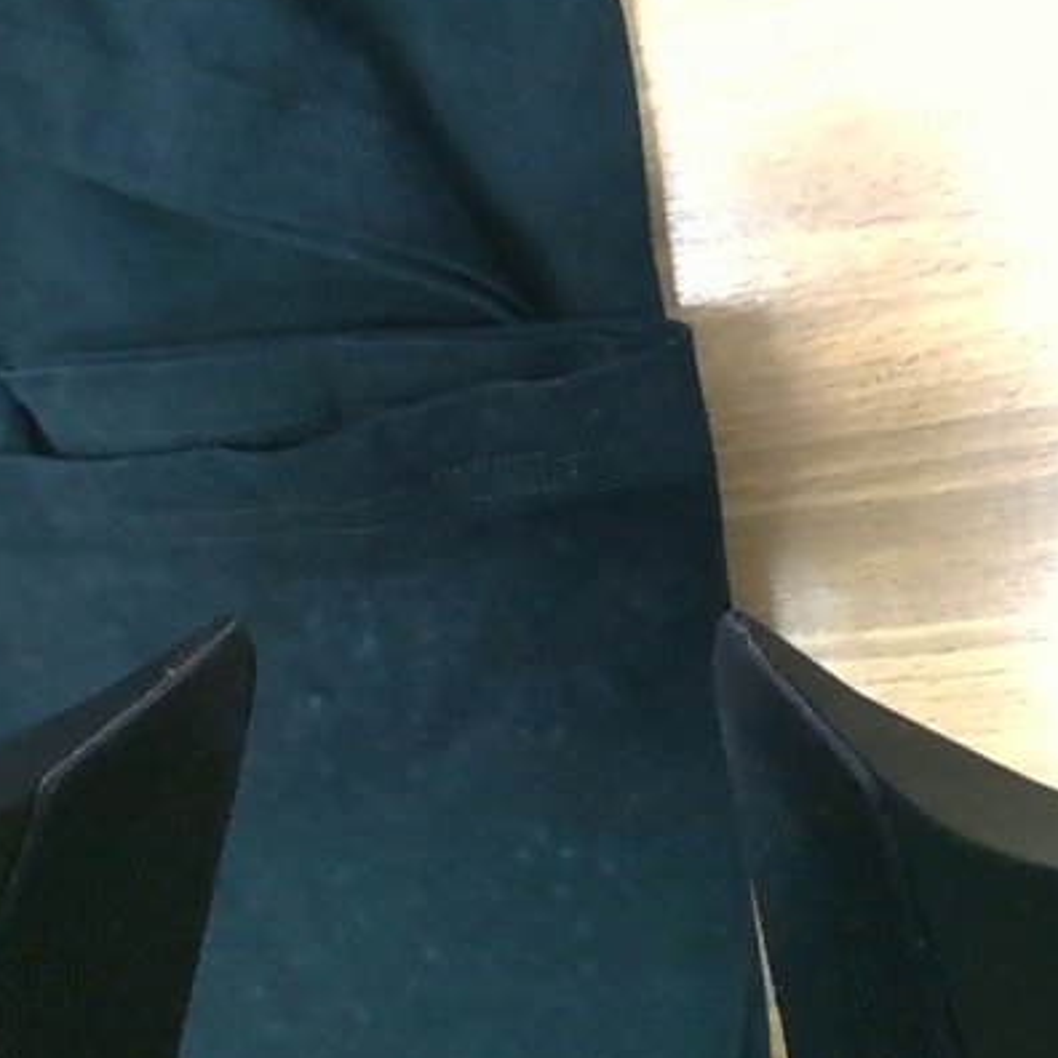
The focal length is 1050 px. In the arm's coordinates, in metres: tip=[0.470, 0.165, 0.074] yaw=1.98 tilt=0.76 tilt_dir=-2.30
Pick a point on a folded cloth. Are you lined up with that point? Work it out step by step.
Folded cloth: pixel (329, 549)
Spot straight below the gripper: (579, 561)
Offset right in the image ≈ -0.051 m
Offset up in the image ≈ -0.002 m
Image right, in the arm's axes = (cos(yaw), sin(yaw)) = (cos(1.98), sin(1.98)) = (-0.398, 0.917)
Image up, in the arm's axes = (-sin(yaw), cos(yaw)) = (-0.917, -0.398)
Move = offset right × image right + offset up × image up = -0.051 × (-0.398, 0.917) + (-0.002) × (-0.917, -0.398) = (0.022, -0.046) m
Target = tip + move = (0.470, 0.165) + (0.022, -0.046) = (0.492, 0.119) m
Length of the move = √(0.022² + (-0.046)²) = 0.051 m
Lined up (within 0.02 m)? 0.051 ≥ 0.02, so no
